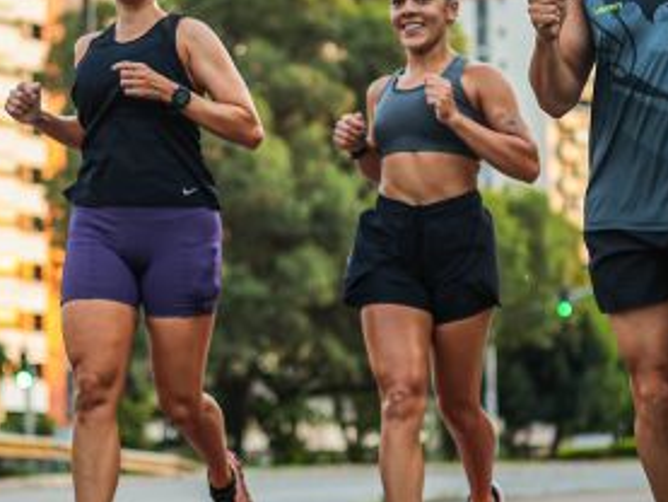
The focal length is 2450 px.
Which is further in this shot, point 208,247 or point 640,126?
point 208,247

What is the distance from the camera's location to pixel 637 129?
6769 mm

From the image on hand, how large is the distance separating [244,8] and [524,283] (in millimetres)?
11510

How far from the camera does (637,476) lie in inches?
1482

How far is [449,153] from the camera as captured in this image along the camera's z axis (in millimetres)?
8347

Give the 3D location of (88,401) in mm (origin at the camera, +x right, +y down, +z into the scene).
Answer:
(-782, 480, 7782)

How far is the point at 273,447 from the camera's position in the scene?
67256 millimetres

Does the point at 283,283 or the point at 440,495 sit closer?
the point at 440,495

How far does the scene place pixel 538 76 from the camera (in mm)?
6961

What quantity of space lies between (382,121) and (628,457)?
2714 inches

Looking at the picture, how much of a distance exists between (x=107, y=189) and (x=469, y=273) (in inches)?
50.1

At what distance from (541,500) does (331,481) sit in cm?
1617

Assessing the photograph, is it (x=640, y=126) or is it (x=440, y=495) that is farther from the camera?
(x=440, y=495)

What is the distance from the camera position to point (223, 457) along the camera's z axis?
868 centimetres

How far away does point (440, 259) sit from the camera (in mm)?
8280

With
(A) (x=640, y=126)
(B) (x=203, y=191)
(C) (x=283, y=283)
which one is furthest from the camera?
(C) (x=283, y=283)

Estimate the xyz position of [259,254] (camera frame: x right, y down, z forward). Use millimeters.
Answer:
(-1819, 89, 59627)

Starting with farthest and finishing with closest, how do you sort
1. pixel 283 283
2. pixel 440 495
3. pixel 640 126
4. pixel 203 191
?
pixel 283 283, pixel 440 495, pixel 203 191, pixel 640 126

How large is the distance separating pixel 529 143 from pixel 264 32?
55347 mm

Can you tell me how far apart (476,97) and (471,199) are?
0.36 m

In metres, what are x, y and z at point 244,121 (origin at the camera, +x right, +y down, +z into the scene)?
(-0.29, -0.42, 7.94)

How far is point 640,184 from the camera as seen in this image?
266 inches

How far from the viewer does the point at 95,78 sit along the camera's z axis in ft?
26.1
